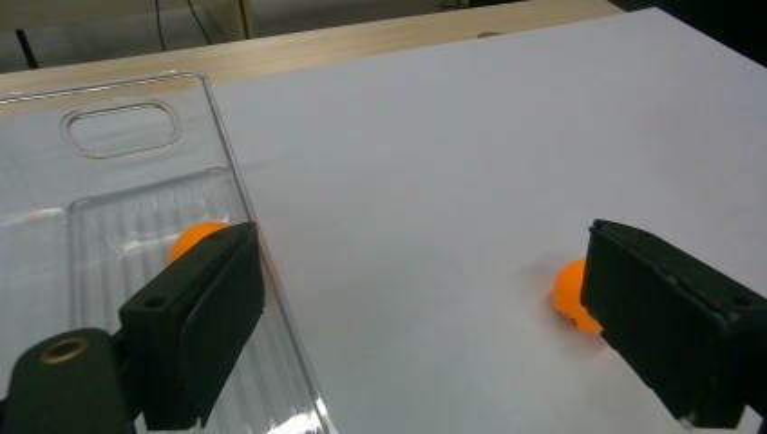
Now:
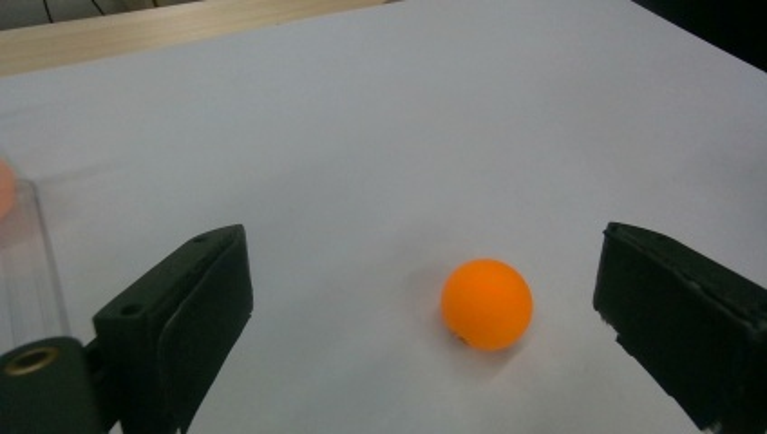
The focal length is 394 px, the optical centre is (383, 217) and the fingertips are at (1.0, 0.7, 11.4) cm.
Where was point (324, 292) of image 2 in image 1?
[453, 277]
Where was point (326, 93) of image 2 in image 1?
[441, 113]
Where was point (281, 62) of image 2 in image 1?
[401, 85]
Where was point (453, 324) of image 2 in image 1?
[563, 310]
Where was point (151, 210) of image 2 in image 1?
[315, 199]
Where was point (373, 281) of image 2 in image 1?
[492, 271]
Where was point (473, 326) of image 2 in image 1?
[577, 312]
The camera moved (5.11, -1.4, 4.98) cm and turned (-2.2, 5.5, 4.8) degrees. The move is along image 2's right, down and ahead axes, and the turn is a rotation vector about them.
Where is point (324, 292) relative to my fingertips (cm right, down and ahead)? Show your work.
In image 1: (453, 277)
Lens distortion: small
With the camera's turn undone = (453, 277) rotated by (2.2, -5.5, -4.8) degrees = (418, 257)
Disparity in x = 418 - 324 = 94 px
Pixels from centre = 418 - 383 = 35 px
Depth = (focal length · move right - pixels from centre · move ahead) / disparity = (394 · 5.11 - 35 · 4.98) / 94 = (2013.34 - 174.3) / 94 = 1839.04 / 94 = 19.6 cm
Right of the camera = (x - centre x) · depth / focal length = (324 - 383) · 19.6 / 394 = -2.9 cm
Down from the camera = (y - centre y) · depth / focal length = (292 - 217) · 19.6 / 394 = 3.7 cm
From the fingertips = (right, down, depth) - fingertips = (-2.9, 3.7, 19.6) - (1.0, 0.7, 11.4) = (-3.9, 3.0, 8.2) cm
Between the fingers? no
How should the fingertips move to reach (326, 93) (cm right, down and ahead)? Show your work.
In image 1: (441, 113)
Lens distortion: small
With the camera's turn undone = (441, 113) rotated by (2.2, -5.5, -4.8) degrees = (394, 95)
Disparity in x = 394 - 326 = 68 px
Pixels from centre = 394 - 383 = 11 px
Depth = (focal length · move right - pixels from centre · move ahead) / disparity = (394 · 5.11 - 11 · 4.98) / 68 = (2013.34 - 54.78) / 68 = 1958.56 / 68 = 28.8 cm
Right of the camera = (x - centre x) · depth / focal length = (326 - 383) · 28.8 / 394 = -4.2 cm
Down from the camera = (y - centre y) · depth / focal length = (93 - 217) · 28.8 / 394 = -9.1 cm
From the fingertips = (right, down, depth) - fingertips = (-4.2, -9.1, 28.8) - (1.0, 0.7, 11.4) = (-5.2, -9.8, 17.4) cm
Between the fingers? no
